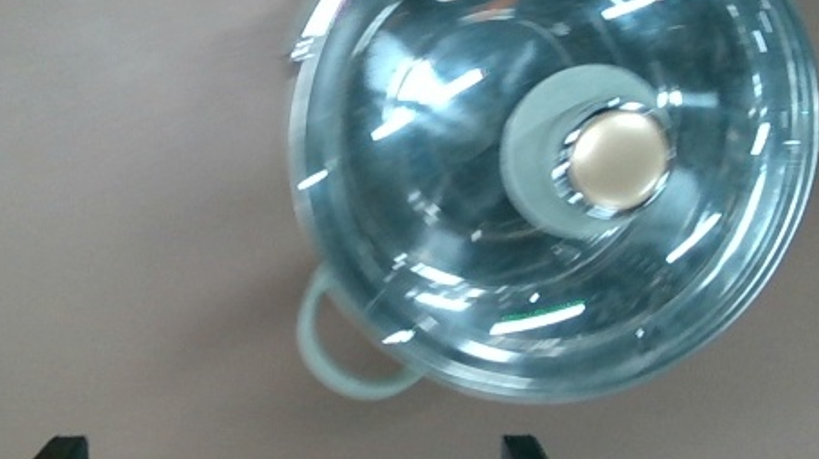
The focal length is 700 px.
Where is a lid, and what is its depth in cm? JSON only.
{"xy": [557, 107], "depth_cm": 26.7}
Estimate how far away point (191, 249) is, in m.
0.441
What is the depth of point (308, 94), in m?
0.305
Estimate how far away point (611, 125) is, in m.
0.251
